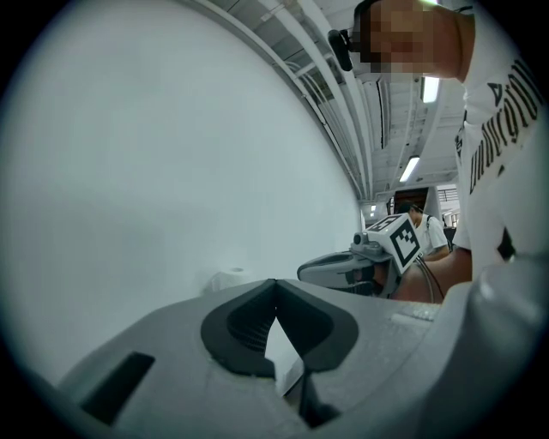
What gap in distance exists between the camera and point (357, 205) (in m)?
3.316

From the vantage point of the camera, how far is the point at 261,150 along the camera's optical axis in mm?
504

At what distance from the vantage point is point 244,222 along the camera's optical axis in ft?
1.380

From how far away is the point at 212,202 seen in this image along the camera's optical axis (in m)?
0.337

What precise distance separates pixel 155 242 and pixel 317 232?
0.905 m

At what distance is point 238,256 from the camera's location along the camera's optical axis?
1.285 ft

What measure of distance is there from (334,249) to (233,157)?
129.5 cm

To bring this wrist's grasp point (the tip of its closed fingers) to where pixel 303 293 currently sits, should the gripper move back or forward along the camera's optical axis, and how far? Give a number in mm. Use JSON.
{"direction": "back", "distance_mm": 29}

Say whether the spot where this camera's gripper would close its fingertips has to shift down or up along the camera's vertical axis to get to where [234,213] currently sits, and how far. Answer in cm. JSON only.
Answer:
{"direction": "up", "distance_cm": 6.9}

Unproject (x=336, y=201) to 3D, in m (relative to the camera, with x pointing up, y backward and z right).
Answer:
(0.188, -1.426, 0.737)

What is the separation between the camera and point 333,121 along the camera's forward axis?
3.939 ft

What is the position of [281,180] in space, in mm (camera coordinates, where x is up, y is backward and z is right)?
(179, -603, 38)

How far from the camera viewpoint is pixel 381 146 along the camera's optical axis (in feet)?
4.817

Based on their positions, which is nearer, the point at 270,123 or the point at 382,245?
the point at 382,245

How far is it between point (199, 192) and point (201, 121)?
0.224 m

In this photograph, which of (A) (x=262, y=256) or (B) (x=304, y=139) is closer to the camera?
(A) (x=262, y=256)

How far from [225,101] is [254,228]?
1.597 ft

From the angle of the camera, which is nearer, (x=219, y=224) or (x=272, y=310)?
(x=272, y=310)

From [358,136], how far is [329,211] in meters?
1.162

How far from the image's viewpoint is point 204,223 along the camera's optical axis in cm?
31.6

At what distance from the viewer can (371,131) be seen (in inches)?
48.99

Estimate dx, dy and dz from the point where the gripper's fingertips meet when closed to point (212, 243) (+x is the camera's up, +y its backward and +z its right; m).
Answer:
(-0.017, -0.218, -0.174)

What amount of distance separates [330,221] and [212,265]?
3.707 ft

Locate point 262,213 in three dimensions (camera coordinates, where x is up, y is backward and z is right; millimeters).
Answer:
(15, -493, -42)

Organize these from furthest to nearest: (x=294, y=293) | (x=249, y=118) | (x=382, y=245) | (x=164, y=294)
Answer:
(x=249, y=118) > (x=164, y=294) > (x=382, y=245) > (x=294, y=293)

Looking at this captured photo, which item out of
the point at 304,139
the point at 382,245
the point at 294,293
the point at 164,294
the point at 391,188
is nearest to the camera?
the point at 294,293

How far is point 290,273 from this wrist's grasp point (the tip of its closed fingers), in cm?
55.7
